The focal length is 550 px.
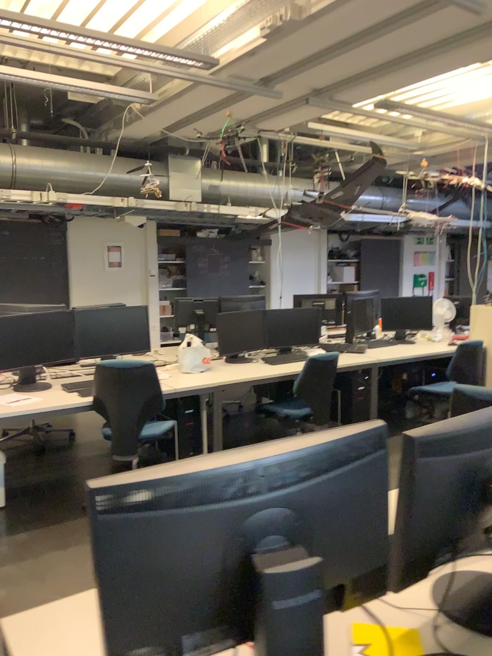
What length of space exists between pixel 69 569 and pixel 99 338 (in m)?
1.68

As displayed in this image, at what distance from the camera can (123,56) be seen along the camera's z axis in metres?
3.26

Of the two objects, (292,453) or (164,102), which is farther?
(164,102)

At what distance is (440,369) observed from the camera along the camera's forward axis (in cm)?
494

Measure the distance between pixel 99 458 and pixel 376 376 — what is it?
239cm

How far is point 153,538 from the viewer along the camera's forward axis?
2.78 feet

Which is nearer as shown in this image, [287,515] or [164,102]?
[287,515]

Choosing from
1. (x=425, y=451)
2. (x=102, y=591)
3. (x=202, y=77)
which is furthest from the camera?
(x=202, y=77)

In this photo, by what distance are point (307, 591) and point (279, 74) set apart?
141 inches

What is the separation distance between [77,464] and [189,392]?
3.74 feet

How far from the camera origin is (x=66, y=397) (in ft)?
11.2

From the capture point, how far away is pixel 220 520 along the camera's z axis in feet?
2.87

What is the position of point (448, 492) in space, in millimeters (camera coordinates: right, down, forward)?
(434, 358, 1176)

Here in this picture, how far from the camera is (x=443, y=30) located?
2.97 metres

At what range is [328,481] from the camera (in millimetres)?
967

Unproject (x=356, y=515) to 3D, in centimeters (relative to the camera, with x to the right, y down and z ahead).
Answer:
(20, 34, 100)

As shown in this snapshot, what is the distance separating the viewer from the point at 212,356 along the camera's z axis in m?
4.42

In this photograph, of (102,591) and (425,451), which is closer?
(102,591)

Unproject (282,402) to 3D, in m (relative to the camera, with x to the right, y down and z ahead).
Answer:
(0.27, 0.60, 4.27)

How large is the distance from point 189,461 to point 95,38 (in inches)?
116

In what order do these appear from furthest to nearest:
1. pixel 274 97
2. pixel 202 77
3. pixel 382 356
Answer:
pixel 382 356 > pixel 274 97 > pixel 202 77

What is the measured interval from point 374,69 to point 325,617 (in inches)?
136

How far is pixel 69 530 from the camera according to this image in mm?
3154
